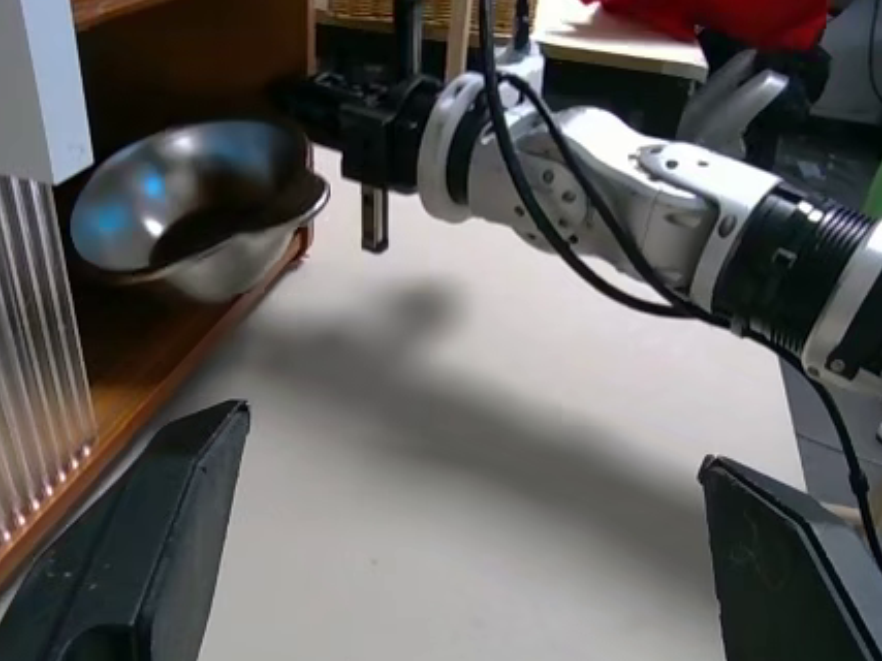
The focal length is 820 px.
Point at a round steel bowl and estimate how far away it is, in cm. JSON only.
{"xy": [193, 211], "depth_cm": 40.3}
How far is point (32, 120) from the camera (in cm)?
20.3
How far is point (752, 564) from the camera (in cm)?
9.6
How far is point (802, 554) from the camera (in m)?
0.084
